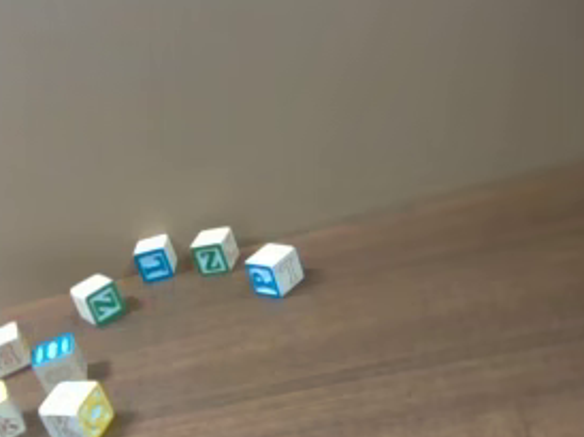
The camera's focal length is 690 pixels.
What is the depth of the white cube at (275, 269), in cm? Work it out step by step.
Physical size: about 4.2 cm
Endpoints: (250, 282), (298, 258)
Size in pixels = sqrt((298 - 250)^2 + (282 - 258)^2) = 54 px
Distance from the camera = focal length * physical size / size in pixels = 690 * 4.2 / 54 = 53.7 cm
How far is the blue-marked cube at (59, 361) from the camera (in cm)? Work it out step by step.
Physical size: about 3.6 cm
Endpoints: (34, 371), (82, 353)
Size in pixels = sqrt((82 - 34)^2 + (371 - 353)^2) = 51 px
Distance from the camera = focal length * physical size / size in pixels = 690 * 3.6 / 51 = 48.7 cm
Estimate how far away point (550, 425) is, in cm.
34.1
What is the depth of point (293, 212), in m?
0.63
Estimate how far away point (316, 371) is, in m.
0.44
